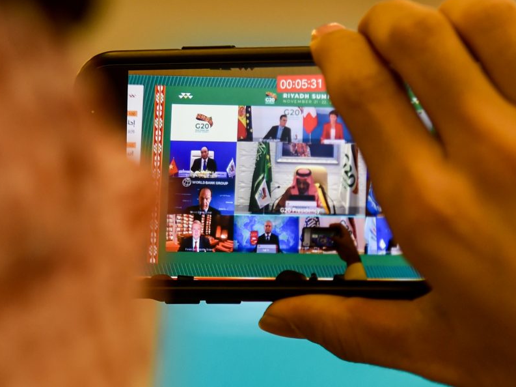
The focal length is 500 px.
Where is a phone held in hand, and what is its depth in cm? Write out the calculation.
Location: (246, 177)
Edge pixels: (108, 52), (412, 298)
Size in the image = sqrt((412 - 108)**2 + (298 - 52)**2) = 391 px
Actual size ~ 13.1 cm
Depth = focal length * actual size / size in the image = 500 * 13.1 / 391 = 16.8 cm
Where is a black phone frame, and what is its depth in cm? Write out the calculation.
Location: (203, 285)
Edge pixels: (136, 51), (304, 294)
Size in the image = sqrt((304 - 136)**2 + (294 - 51)**2) = 295 px
Actual size ~ 8.4 cm
Depth = focal length * actual size / size in the image = 500 * 8.4 / 295 = 14.2 cm
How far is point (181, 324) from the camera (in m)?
0.241
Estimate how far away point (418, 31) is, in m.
0.079
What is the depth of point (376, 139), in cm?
8.3
